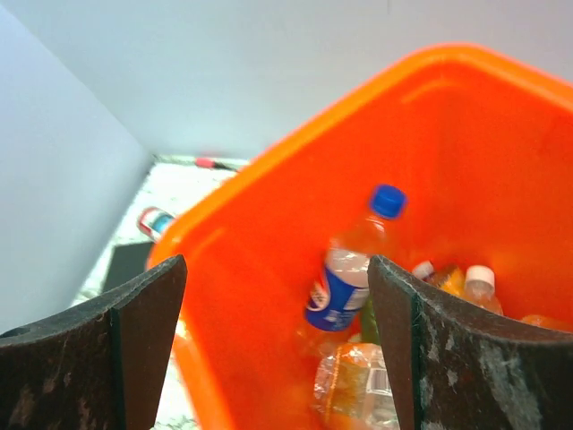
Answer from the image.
Could you check if the orange bin @ column 460, row 125 is to the left or right of the blue label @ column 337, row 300 in this image?
right

On screen, must the blue label move down or up to reach the orange bin @ column 460, row 125?
up

would the gripper's fingertips end up beyond the orange bin @ column 460, row 125 after going 9 centimetres forward? Write 1 for yes and 0 for no.
0

